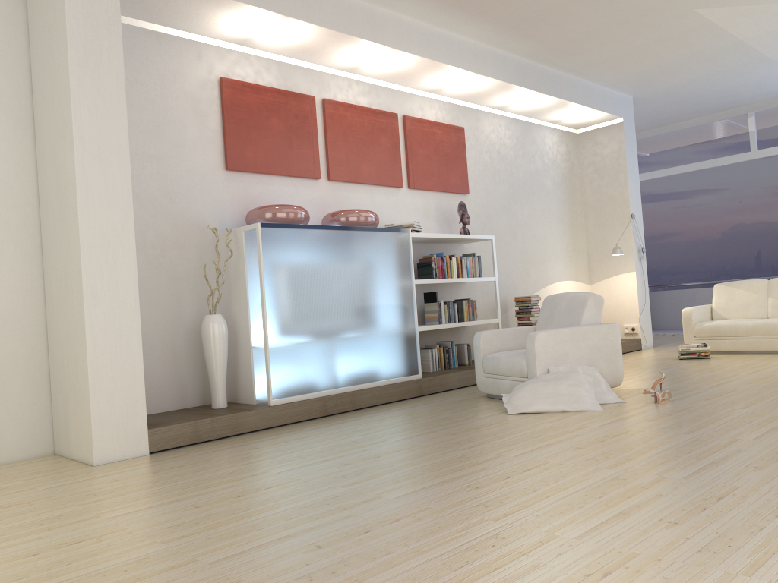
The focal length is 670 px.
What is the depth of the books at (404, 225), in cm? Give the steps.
Opposite edges: (384, 224), (421, 227)
Real size ≈ 37.7 cm
Size in the image = √((421 - 384)² + (227 - 224)²) = 37 px
Depth = focal length · real size / size in the image = 670 · 37.7 / 37 = 682.7 cm
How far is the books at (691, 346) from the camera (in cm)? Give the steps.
Opposite edges: (679, 347), (707, 344)
Real size ≈ 33.1 cm
Size in the image = √((707 - 679)² + (347 - 344)²) = 28 px
Depth = focal length · real size / size in the image = 670 · 33.1 / 28 = 792.0 cm
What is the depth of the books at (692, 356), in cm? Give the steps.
Opposite edges: (678, 356), (710, 355)
Real size ≈ 36.6 cm
Size in the image = √((710 - 678)² + (356 - 355)²) = 32 px
Depth = focal length · real size / size in the image = 670 · 36.6 / 32 = 766.3 cm
